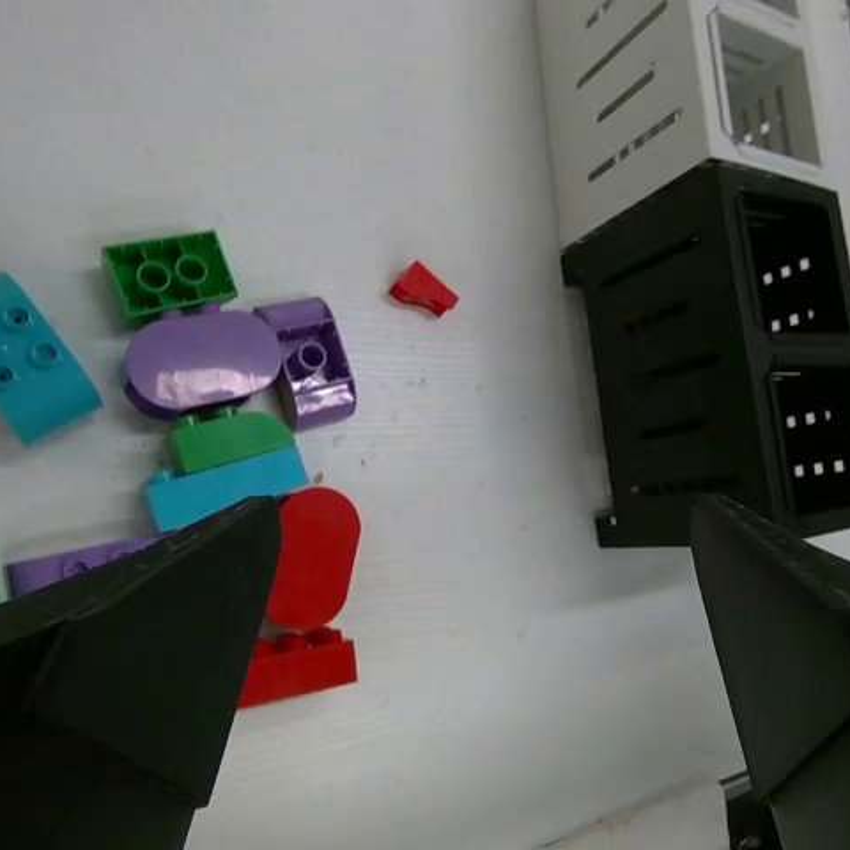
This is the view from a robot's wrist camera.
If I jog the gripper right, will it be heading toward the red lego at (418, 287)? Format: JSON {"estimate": false}
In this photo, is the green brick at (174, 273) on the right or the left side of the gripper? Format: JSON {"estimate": "left"}
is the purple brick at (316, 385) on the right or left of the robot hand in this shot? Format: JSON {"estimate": "left"}
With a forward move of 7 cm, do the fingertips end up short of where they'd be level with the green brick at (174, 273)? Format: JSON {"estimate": true}
